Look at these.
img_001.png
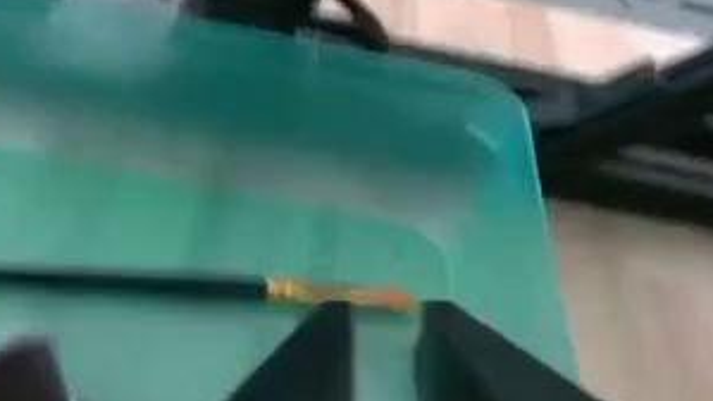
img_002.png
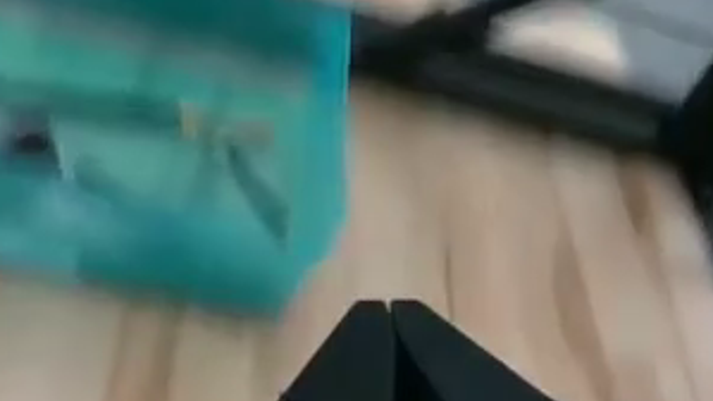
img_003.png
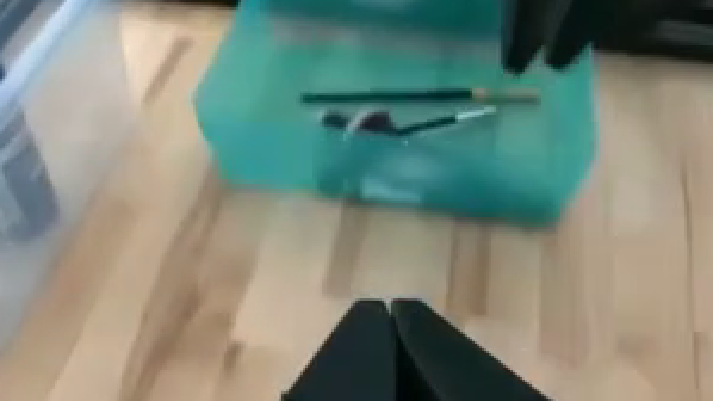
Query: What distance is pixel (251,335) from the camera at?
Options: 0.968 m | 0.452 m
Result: 0.452 m
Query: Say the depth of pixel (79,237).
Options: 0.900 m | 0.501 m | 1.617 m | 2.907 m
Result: 0.501 m
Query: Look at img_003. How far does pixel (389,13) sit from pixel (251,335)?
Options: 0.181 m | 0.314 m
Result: 0.314 m
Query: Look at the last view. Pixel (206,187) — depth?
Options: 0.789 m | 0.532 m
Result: 0.532 m
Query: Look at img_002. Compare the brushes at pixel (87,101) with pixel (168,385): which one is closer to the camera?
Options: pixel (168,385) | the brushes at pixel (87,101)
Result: pixel (168,385)
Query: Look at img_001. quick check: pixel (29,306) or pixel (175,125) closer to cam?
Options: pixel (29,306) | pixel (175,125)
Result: pixel (29,306)
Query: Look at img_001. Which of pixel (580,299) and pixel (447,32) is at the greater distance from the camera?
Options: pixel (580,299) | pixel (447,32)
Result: pixel (447,32)
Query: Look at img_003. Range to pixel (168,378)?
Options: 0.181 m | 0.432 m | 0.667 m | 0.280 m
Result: 0.432 m
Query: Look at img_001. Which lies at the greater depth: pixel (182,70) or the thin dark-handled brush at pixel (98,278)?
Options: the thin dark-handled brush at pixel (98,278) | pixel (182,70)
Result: pixel (182,70)
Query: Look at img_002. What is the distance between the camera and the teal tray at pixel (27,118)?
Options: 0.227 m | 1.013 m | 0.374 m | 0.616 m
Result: 0.374 m
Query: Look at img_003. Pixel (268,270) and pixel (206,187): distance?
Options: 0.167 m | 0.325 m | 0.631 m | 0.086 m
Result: 0.086 m
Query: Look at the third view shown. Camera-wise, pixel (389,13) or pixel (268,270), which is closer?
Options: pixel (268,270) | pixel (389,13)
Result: pixel (268,270)
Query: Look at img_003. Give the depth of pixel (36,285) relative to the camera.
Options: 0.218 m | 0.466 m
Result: 0.466 m
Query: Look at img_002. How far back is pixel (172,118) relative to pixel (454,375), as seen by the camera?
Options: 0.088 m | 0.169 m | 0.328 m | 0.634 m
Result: 0.328 m
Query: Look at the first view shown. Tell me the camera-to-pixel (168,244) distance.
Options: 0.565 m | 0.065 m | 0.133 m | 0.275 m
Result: 0.275 m
